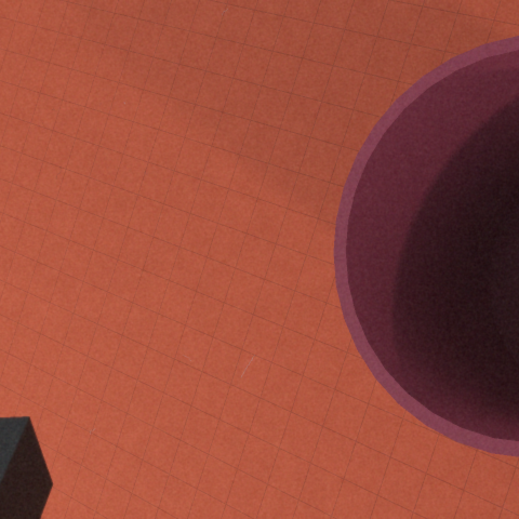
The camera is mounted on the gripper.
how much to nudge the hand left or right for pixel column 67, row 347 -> Left by 12.4 centimeters
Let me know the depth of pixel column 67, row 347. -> 36.1 centimeters
